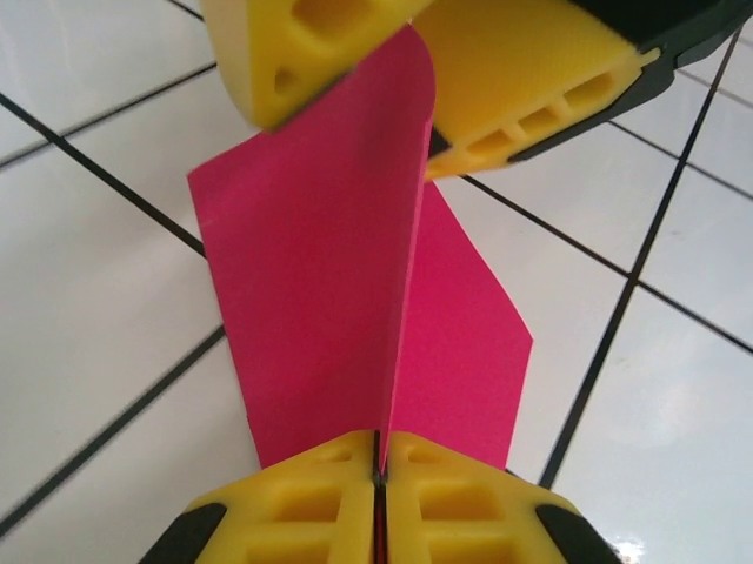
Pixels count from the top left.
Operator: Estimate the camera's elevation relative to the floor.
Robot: ~12.8 centimeters
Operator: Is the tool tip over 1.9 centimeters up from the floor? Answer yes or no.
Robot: yes
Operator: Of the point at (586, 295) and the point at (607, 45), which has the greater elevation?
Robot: the point at (607, 45)
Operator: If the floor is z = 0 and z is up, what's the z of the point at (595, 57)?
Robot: ~8.9 centimeters
